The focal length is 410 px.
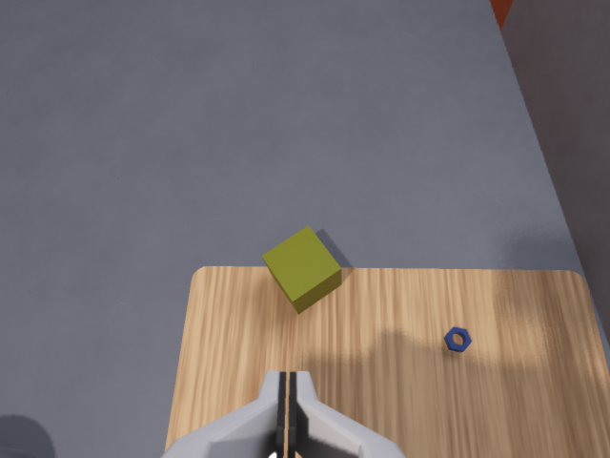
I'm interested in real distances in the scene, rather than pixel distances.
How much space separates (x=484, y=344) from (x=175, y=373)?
0.773ft

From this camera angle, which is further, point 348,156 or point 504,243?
point 348,156

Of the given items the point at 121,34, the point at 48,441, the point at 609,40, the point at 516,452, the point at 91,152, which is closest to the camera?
the point at 516,452

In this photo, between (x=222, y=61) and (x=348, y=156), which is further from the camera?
(x=222, y=61)

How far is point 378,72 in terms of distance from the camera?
16.71 inches

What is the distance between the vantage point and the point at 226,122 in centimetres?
41.4

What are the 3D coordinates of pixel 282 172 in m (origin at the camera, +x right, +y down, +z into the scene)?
(-0.021, -0.053, 0.385)

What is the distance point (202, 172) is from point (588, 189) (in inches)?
28.21

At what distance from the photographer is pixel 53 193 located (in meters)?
0.40

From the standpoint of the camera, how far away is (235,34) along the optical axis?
464 millimetres

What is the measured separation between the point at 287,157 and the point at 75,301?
223mm

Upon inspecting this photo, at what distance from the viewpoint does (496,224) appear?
34.7 centimetres

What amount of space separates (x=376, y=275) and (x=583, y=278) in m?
0.16

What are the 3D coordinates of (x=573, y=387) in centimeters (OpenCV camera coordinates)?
(19.0, 11.2, 29.2)

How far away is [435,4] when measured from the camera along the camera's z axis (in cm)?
45.7

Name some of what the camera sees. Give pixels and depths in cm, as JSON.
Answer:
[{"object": "block", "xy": [303, 269], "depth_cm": 30.0}, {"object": "nut", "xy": [462, 334], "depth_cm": 30.6}]

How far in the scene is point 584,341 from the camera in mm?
304

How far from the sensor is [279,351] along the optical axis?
0.32m
